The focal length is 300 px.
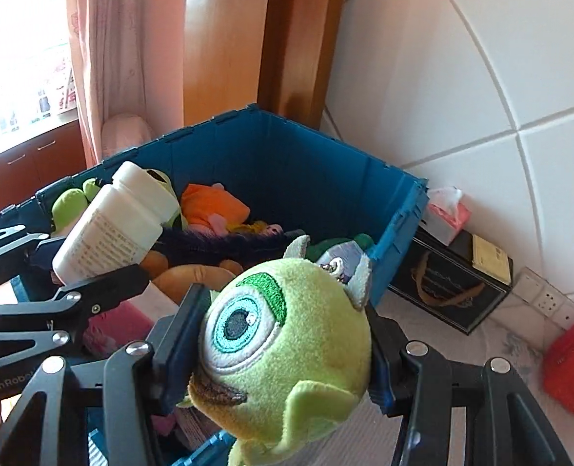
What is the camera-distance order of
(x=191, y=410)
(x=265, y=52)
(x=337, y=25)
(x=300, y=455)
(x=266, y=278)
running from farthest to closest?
(x=265, y=52) > (x=337, y=25) > (x=300, y=455) > (x=191, y=410) > (x=266, y=278)

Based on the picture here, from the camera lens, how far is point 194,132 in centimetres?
50.2

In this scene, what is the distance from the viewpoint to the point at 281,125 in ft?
1.998

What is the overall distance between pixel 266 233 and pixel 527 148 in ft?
1.832

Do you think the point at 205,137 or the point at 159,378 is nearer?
the point at 159,378

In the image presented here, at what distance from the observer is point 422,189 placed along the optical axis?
0.453m

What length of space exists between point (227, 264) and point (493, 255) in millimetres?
540

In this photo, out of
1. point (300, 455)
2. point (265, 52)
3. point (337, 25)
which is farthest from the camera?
point (265, 52)

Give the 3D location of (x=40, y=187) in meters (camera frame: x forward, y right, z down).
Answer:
(1.079, -1.193, -0.197)

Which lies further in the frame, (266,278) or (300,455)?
(300,455)

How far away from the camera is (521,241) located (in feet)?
1.752

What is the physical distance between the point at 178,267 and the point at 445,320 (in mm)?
607

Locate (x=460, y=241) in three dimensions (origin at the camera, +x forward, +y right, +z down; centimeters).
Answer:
(56.8, 37.3, 2.3)

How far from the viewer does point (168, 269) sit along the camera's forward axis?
35.1 centimetres

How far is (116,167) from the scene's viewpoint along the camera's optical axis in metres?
0.401

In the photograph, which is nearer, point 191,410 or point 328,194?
point 191,410

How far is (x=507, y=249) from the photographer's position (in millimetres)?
565

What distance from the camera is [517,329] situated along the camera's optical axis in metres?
0.608

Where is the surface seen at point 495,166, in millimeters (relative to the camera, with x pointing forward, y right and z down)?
(512, 445, -132)

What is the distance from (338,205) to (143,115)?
1.201m

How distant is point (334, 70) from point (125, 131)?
3.027ft

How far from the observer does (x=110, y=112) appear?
114.4cm

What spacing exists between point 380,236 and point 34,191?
4.904ft
